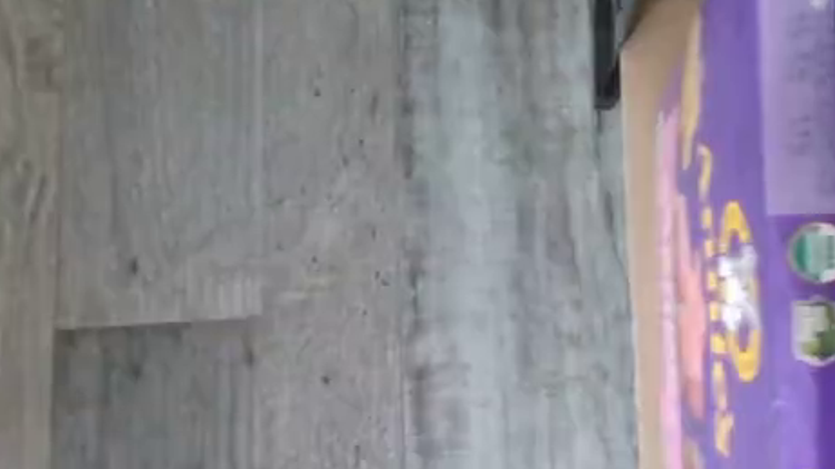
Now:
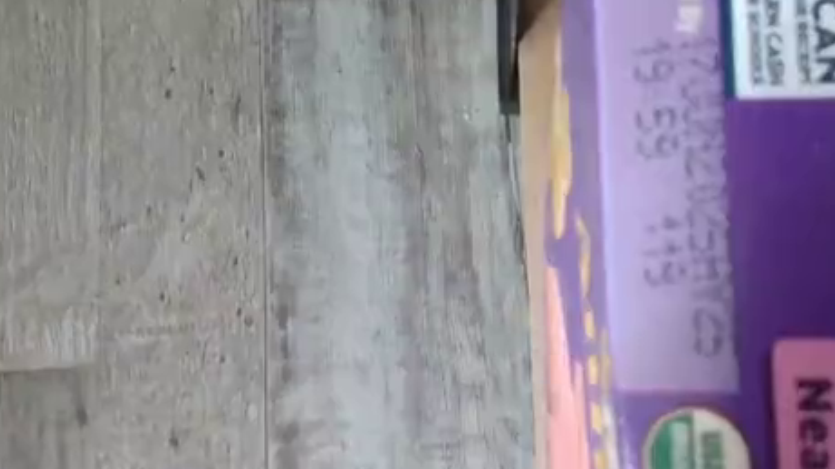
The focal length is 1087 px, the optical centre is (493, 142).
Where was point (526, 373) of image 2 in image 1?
[616, 323]
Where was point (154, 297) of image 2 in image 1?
[308, 261]
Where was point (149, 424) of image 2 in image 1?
[305, 365]
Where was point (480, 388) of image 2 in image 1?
[578, 337]
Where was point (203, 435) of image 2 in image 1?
[349, 375]
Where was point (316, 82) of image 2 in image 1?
[439, 83]
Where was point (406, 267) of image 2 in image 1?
[516, 237]
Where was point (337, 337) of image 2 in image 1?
[459, 295]
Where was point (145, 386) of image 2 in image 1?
[301, 333]
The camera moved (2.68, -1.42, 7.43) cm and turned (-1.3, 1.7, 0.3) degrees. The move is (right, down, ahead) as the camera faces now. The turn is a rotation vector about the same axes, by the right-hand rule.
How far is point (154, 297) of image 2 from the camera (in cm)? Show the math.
Match in image 1: (308, 261)
Lens distortion: small
Corrected for the turn = (308, 261) rotated by (1.3, -1.7, -0.3) degrees = (276, 238)
Disparity in x = 276 - 154 = 122 px
Pixels from centre = 276 - 493 = -217 px
Depth = (focal length × move right - pixels from centre × move ahead) / disparity = (1087 × 2.68 - (-217) × 7.43) / 122 = (2913.16 - (-1612.31)) / 122 = 4525.47 / 122 = 37.1 cm
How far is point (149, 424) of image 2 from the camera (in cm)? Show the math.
Match in image 1: (305, 365)
Lens distortion: small
Corrected for the turn = (305, 365) rotated by (1.3, -1.7, -0.3) degrees = (274, 342)
Disparity in x = 274 - 149 = 125 px
Pixels from centre = 274 - 493 = -219 px
Depth = (focal length × move right - pixels from centre × move ahead) / disparity = (1087 × 2.68 - (-219) × 7.43) / 125 = (2913.16 - (-1627.17)) / 125 = 4540.33 / 125 = 36.3 cm
